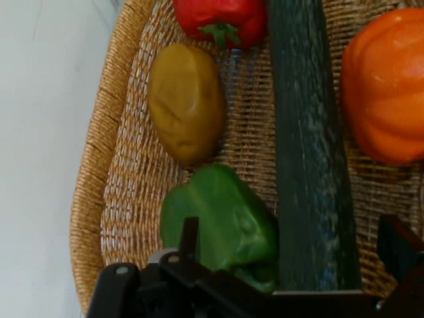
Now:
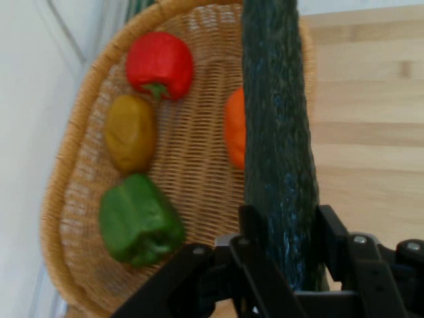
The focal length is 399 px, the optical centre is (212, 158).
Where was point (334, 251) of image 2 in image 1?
on the gripper
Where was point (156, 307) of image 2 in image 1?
on the gripper
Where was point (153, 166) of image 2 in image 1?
[222, 149]
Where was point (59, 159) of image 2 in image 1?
[90, 144]
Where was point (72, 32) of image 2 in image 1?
out of view
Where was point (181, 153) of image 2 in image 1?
[262, 128]
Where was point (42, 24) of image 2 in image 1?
out of view
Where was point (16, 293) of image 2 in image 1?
[54, 309]
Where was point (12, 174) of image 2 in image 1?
[37, 160]
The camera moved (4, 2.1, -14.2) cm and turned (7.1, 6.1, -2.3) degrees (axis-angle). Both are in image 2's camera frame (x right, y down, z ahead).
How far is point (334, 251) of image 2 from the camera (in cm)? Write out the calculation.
Match in image 1: it moves with the camera, so can't triangulate
Depth ≈ 14.4 cm
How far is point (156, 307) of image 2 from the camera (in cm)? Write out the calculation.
Match in image 1: it moves with the camera, so can't triangulate
Depth ≈ 10.2 cm
